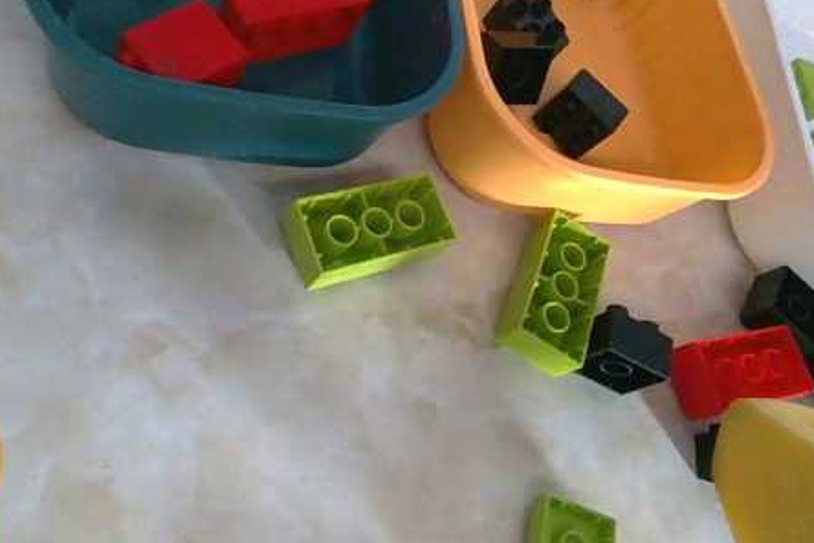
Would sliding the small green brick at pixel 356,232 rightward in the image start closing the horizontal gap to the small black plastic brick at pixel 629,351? yes
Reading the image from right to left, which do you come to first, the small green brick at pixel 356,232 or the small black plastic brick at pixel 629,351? the small black plastic brick
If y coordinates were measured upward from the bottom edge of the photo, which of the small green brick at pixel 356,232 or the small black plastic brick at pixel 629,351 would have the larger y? the small green brick
